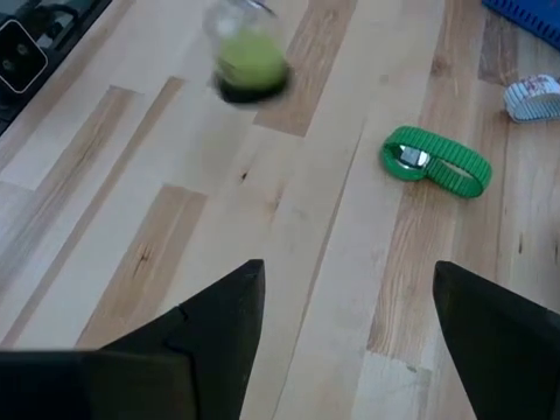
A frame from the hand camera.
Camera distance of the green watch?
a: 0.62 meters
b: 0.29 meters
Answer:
b
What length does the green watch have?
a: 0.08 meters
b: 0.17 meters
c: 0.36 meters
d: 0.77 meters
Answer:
a
